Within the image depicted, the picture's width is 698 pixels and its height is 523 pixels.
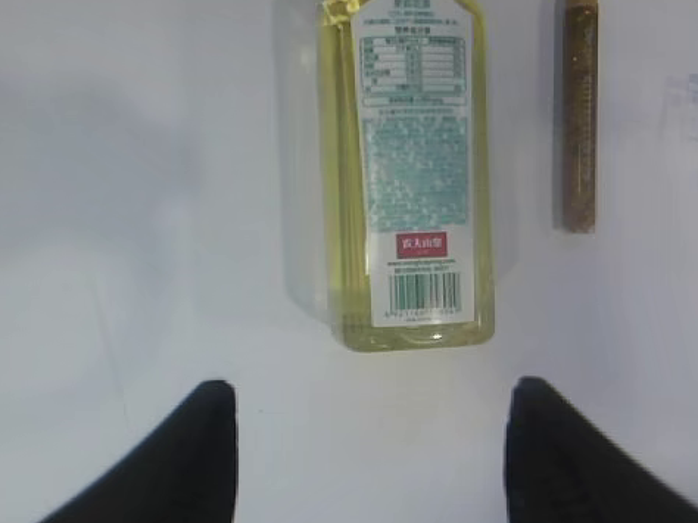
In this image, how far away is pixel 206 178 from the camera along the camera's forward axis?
0.298m

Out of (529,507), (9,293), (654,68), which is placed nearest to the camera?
(529,507)

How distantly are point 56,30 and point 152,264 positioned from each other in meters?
0.099

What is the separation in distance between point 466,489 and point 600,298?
104 mm

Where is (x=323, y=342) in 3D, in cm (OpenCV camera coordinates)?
(-1.1, 3.4, 30.9)

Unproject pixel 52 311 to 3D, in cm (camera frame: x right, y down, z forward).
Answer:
(-11.8, 2.0, 29.2)

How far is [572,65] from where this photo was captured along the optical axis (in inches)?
12.28

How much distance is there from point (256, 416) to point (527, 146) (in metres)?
0.165

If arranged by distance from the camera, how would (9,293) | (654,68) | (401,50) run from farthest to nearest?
(654,68), (9,293), (401,50)

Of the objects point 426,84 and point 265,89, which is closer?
point 426,84

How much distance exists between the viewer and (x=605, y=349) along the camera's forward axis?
0.329m

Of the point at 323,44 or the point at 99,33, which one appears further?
the point at 99,33

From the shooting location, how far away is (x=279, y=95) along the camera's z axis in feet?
0.988

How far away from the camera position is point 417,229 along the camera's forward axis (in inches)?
9.84

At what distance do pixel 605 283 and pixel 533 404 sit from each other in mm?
238

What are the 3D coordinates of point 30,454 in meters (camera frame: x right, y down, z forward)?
(-0.126, 0.076, 0.293)

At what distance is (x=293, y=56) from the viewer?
0.301m

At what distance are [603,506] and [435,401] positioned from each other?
0.239m

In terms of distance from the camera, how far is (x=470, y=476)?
32.2 cm

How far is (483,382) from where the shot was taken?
1.052 feet

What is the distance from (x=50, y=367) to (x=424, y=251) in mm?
157

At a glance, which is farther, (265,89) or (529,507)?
(265,89)

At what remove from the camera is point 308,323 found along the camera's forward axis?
12.11 inches
